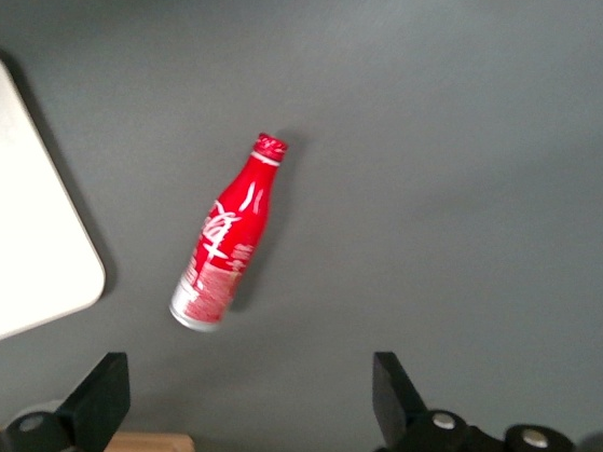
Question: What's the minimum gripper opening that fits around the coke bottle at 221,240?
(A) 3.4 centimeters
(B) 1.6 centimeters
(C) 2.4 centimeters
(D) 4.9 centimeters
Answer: (D) 4.9 centimeters

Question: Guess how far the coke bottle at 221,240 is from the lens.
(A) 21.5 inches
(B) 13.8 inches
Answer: (B) 13.8 inches

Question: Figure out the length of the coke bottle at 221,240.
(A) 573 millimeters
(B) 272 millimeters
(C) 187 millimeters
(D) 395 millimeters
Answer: (C) 187 millimeters

